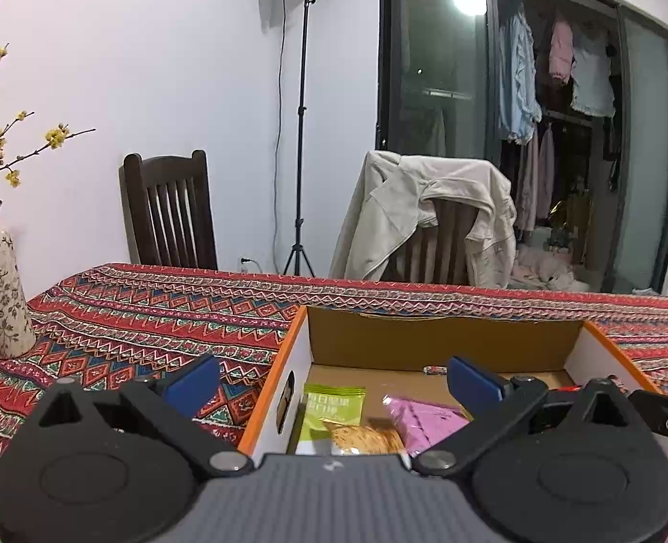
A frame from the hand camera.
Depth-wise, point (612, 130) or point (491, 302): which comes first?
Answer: Point (491, 302).
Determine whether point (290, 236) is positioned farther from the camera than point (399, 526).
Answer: Yes.
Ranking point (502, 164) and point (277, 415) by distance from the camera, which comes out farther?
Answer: Point (502, 164).
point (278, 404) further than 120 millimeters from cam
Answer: Yes.
